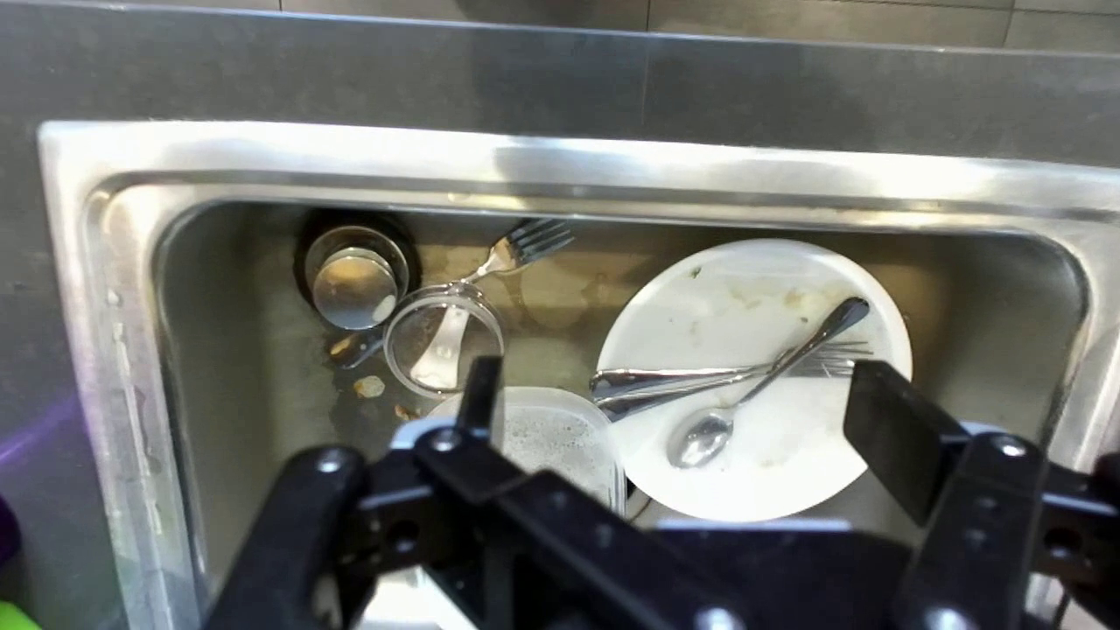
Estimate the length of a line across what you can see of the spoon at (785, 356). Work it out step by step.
True size: about 17.2 cm
Opposite edges: (671, 464), (849, 297)
Size in pixels = sqrt((849 - 671)^2 + (464 - 297)^2) = 244 px
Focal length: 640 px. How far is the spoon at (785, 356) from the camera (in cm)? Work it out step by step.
Distance from the camera = focal length * true size / size in pixels = 640 * 17.2 / 244 = 45.1 cm
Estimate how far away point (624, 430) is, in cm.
46.0
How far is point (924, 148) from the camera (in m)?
0.297
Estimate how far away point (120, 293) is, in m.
0.315
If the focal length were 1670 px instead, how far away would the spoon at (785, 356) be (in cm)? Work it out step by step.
Distance from the camera = focal length * true size / size in pixels = 1670 * 17.2 / 244 = 117.7 cm
